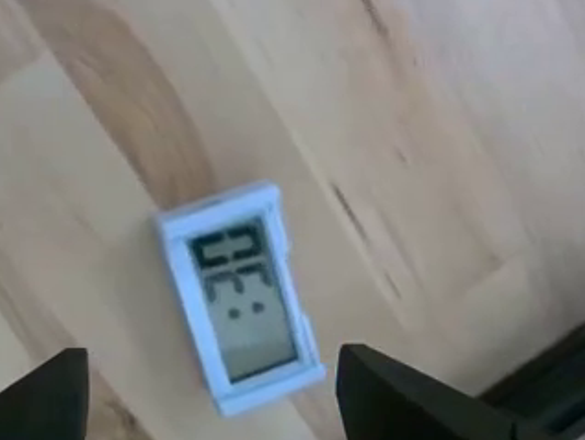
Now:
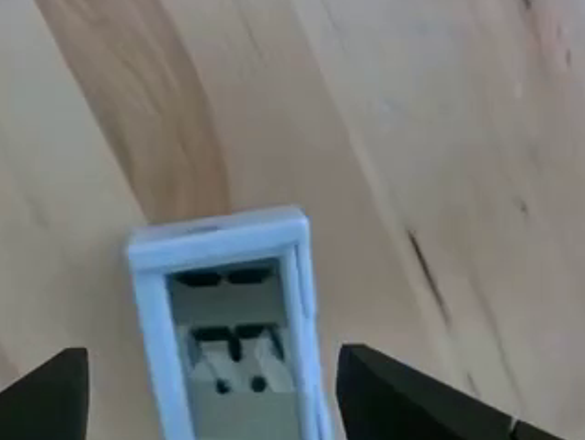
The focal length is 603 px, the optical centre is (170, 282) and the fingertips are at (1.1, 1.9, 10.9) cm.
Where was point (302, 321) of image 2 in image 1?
[280, 257]
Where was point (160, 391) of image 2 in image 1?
[194, 325]
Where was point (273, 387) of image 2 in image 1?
[267, 307]
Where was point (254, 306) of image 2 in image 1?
[247, 252]
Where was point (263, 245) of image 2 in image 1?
[250, 209]
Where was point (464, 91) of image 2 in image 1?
[354, 90]
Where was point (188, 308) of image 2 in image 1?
[203, 262]
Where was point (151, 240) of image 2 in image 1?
[175, 218]
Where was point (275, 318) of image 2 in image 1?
[262, 258]
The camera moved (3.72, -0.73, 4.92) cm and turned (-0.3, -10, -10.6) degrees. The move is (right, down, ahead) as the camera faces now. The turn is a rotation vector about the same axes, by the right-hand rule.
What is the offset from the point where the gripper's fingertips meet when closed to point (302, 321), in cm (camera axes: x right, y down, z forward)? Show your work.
In image 1: (280, 257)
Lens distortion: small
With the camera's turn undone = (280, 257) rotated by (0.3, 10, 10.6) degrees = (396, 284)
Disparity in x = 396 − 302 = 94 px
Pixels from centre = 396 − 170 = 226 px
Depth = (focal length × move right − pixels from centre × move ahead) ÷ disparity = (603 × 3.72 − 226 × 4.92) ÷ 94 = (2243.16 − 1111.92) ÷ 94 = 1131.24 ÷ 94 = 12.0 cm
Right of the camera = (x − centre x) × depth ÷ focal length = (302 − 170) × 12.0 ÷ 603 = 2.6 cm
Down from the camera = (y − centre y) × depth ÷ focal length = (321 − 282) × 12.0 ÷ 603 = 0.8 cm
Offset = (right, down, depth) − fingertips = (2.6, 0.8, 12.0) − (1.1, 1.9, 10.9) = (1.5, -1.1, 1.1) cm
Would closing now pinch that exact spot? maybe
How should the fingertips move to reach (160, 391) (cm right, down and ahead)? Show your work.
In image 1: (194, 325)
Lens distortion: small
With the camera's turn undone = (194, 325) rotated by (0.3, 10, 10.6) degrees = (292, 336)
Disparity in x = 292 − 160 = 132 px
Pixels from centre = 292 − 170 = 122 px
Depth = (focal length × move right − pixels from centre × move ahead) ÷ disparity = (603 × 3.72 − 122 × 4.92) ÷ 132 = (2243.16 − 600.24) ÷ 132 = 1642.92 ÷ 132 = 12.4 cm
Right of the camera = (x − centre x) × depth ÷ focal length = (160 − 170) × 12.4 ÷ 603 = -0.2 cm
Down from the camera = (y − centre y) × depth ÷ focal length = (391 − 282) × 12.4 ÷ 603 = 2.2 cm
Offset = (right, down, depth) − fingertips = (-0.2, 2.2, 12.4) − (1.1, 1.9, 10.9) = (-1.3, 0.3, 1.5) cm
Would closing now pinch that exact spot? maybe
